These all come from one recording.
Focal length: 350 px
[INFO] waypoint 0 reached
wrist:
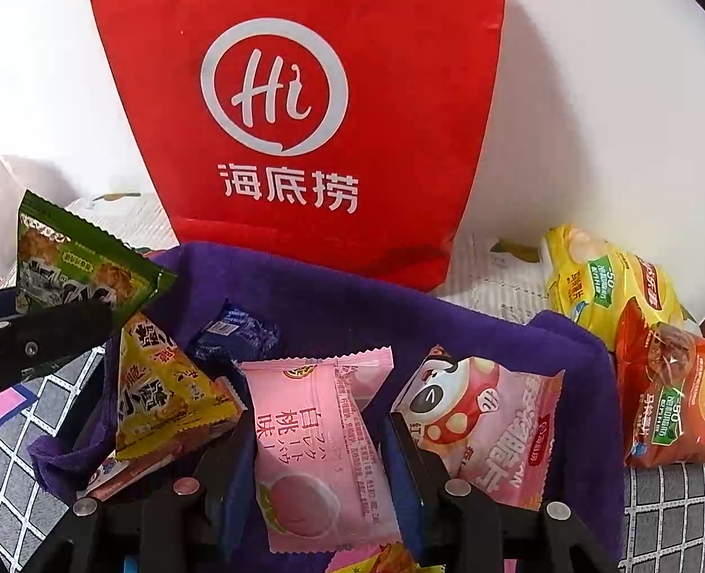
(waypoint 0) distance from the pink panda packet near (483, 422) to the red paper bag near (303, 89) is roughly 176 mm
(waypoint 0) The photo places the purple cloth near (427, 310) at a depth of 218 mm.
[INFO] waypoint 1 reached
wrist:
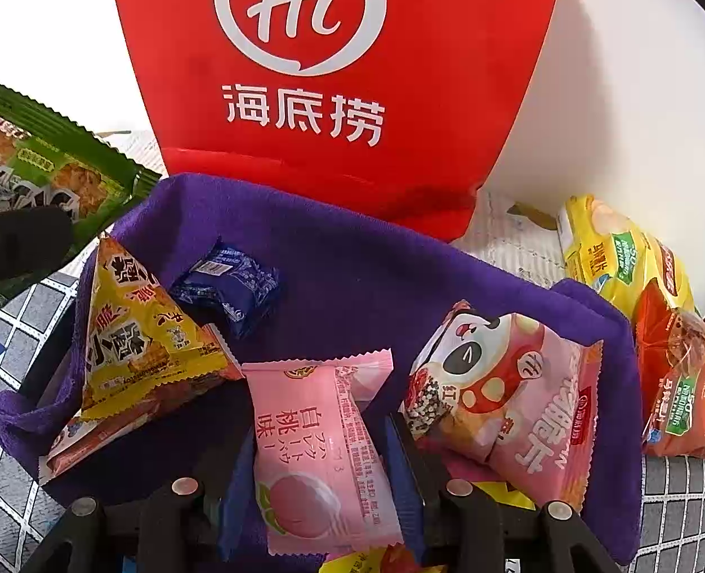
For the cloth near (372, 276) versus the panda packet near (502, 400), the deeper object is the cloth.
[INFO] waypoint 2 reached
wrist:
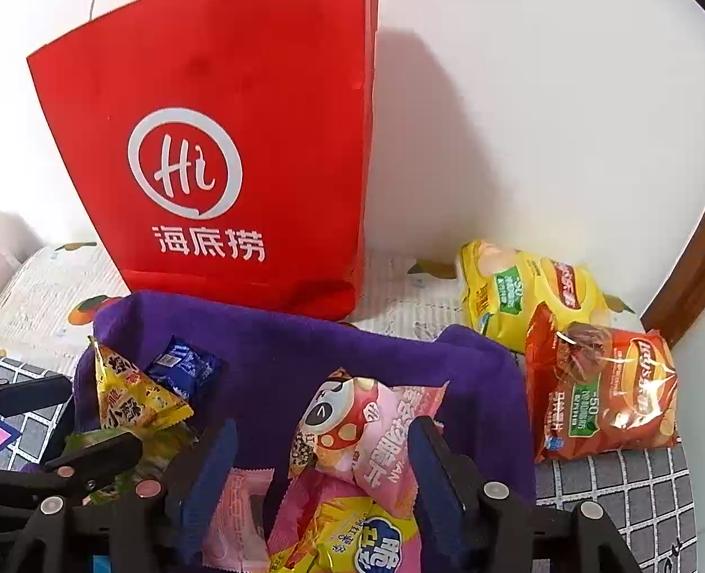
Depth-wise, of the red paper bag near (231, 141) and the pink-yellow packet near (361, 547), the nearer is the pink-yellow packet.
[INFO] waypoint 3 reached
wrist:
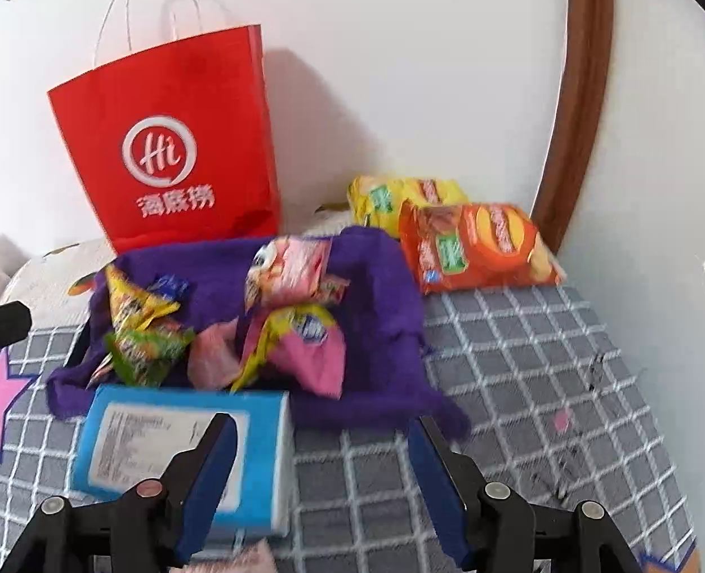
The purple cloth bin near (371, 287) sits 352 mm from the camera.
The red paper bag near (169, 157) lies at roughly 309 mm from the camera.
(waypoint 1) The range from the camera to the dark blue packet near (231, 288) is 175 mm.
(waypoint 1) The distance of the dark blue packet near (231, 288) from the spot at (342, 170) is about 92 mm.
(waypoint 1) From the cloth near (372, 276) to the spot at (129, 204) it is 140 mm.
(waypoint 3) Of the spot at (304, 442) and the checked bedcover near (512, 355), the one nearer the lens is the spot at (304, 442).
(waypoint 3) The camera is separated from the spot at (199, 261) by 373 mm.
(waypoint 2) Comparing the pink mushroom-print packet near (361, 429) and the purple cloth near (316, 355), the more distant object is the purple cloth.
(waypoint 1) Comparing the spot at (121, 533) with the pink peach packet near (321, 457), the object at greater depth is the pink peach packet near (321, 457).
